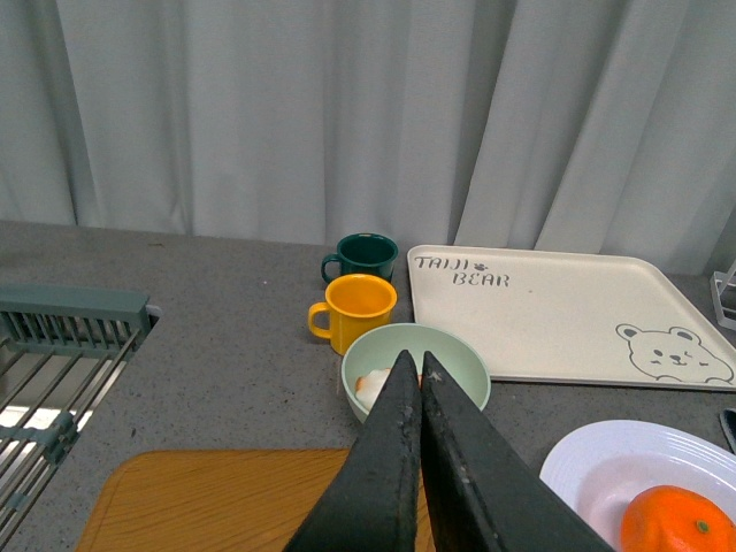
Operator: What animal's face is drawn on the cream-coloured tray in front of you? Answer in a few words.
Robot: A bear's face
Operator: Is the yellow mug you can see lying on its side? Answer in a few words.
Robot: No, it's upright.
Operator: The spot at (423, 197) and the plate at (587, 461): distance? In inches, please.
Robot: around 15.7 in
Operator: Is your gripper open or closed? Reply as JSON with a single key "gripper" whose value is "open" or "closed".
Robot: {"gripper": "closed"}
